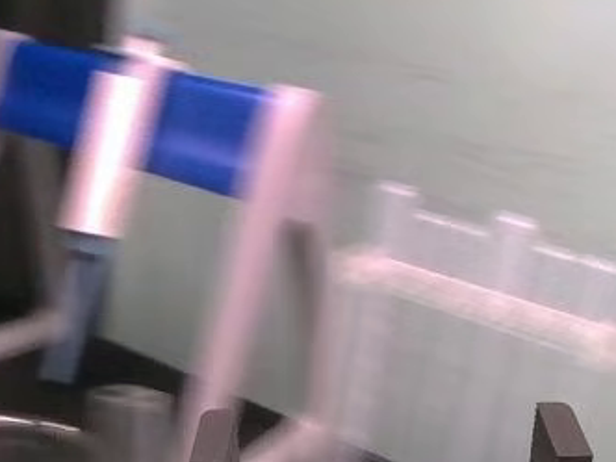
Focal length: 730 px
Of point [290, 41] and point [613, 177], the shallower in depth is point [613, 177].
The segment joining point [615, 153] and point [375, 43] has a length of 28.7 cm.
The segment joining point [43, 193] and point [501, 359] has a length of 51.7 cm.
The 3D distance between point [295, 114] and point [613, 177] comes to 43.5 cm.
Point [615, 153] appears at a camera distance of 71.5 cm.
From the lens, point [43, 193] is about 63.1 cm away.
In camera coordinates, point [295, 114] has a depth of 42.1 cm.
